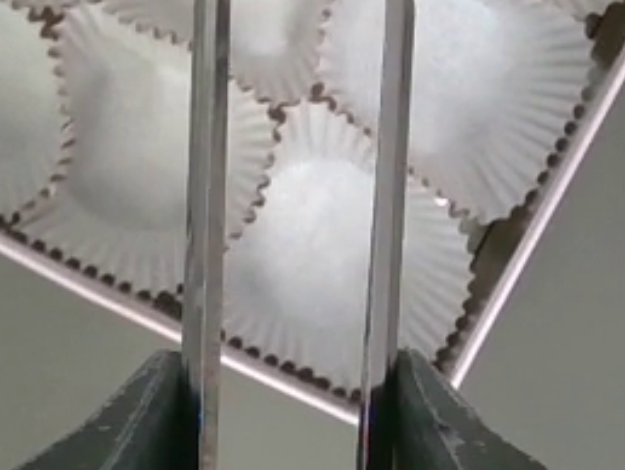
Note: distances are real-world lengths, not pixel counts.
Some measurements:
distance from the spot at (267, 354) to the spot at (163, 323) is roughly 0.03 meters
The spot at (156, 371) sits 0.13 meters from the camera.
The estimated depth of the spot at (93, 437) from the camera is 0.10 meters.
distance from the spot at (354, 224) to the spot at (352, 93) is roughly 0.04 meters
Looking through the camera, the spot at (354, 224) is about 0.28 meters away.
